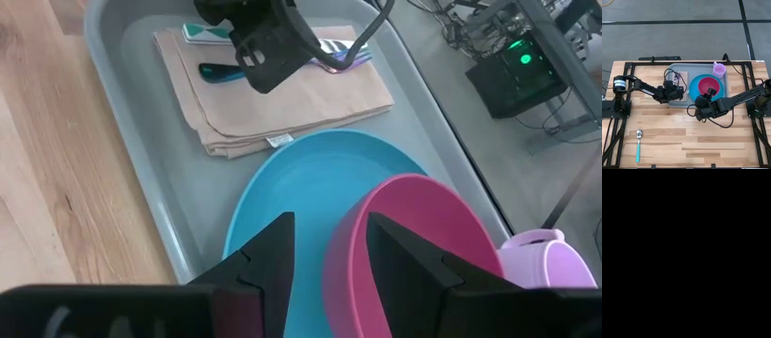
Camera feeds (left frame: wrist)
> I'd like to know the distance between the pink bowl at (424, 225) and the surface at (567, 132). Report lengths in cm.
317.2cm
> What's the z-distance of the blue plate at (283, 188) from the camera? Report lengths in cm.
24.4cm
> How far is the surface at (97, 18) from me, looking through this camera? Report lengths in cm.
21.5cm
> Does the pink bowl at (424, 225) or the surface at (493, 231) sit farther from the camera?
the surface at (493, 231)
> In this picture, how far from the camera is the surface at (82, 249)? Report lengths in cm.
17.9cm
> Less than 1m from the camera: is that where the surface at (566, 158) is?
no
